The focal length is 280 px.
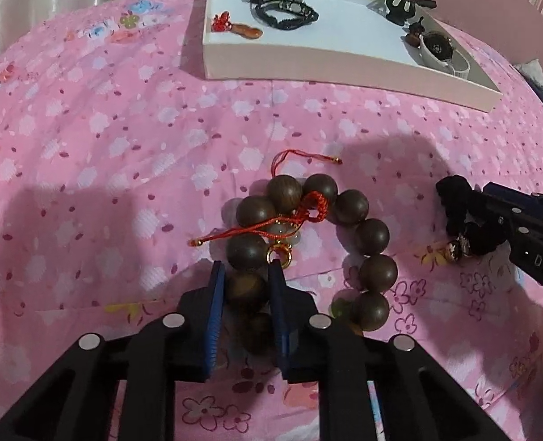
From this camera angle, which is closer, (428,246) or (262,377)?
(262,377)

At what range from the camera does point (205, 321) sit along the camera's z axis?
0.08 meters

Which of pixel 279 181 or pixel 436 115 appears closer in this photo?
pixel 279 181

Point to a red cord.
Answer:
(268, 224)

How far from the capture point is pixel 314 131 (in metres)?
0.18

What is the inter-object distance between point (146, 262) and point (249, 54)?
157 millimetres

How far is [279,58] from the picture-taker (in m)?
0.18

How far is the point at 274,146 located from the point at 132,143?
0.09 meters

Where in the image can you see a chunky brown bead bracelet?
(372,237)

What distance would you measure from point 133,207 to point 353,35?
293 mm

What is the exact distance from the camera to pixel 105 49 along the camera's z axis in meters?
0.19

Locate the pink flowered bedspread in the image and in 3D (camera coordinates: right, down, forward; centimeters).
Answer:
[66, 166], at (-13.1, -3.3, 14.0)

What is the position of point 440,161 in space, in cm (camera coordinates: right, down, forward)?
(13.3, -4.3, 18.3)

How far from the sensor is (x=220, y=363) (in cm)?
11.0

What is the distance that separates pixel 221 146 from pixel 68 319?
0.13 m

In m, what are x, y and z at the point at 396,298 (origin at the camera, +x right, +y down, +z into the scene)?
(0.067, 0.042, 0.132)

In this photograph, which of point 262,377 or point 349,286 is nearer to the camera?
point 262,377

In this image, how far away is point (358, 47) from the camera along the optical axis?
0.24 m

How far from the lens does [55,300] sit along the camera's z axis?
107 millimetres

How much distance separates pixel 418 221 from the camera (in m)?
0.16
